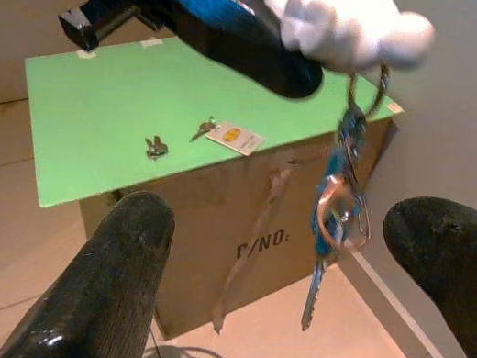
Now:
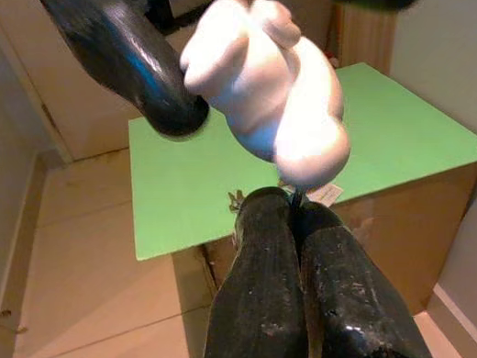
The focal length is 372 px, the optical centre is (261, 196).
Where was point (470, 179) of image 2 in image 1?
[379, 136]
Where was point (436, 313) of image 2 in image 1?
[344, 264]
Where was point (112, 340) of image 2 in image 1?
[12, 306]
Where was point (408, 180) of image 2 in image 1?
[326, 132]
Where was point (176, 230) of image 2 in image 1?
[87, 176]
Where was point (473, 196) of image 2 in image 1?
[381, 153]
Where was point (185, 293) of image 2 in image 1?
hidden
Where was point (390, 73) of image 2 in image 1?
hidden
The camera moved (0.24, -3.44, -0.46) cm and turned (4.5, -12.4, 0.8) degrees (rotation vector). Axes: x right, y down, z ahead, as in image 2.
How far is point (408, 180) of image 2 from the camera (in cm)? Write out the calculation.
In image 1: (326, 132)
Lens distortion: small
Corrected for the turn = (326, 132) rotated by (-4.5, 12.4, -0.8) degrees = (412, 157)
Disparity in y = 157 - 180 = -23 px
Pixels from centre = 157 - 196 = -39 px
Depth = (focal length * move down - pixels from centre * move ahead) / disparity = (372 * (-3.44) - (-39) * (-0.46)) / (-23) = (-1279.68 - 17.94) / (-23) = -1297.62 / (-23) = 56.4 cm
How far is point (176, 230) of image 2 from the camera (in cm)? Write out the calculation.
In image 1: (87, 176)
Lens distortion: small
Corrected for the turn = (87, 176) rotated by (-4.5, 12.4, -0.8) degrees = (177, 207)
Disparity in y = 207 - 230 = -23 px
Pixels from centre = 207 - 196 = 11 px
Depth = (focal length * move down - pixels from centre * move ahead) / disparity = (372 * (-3.44) - 11 * (-0.46)) / (-23) = (-1279.68 - (-5.06)) / (-23) = -1274.62 / (-23) = 55.4 cm
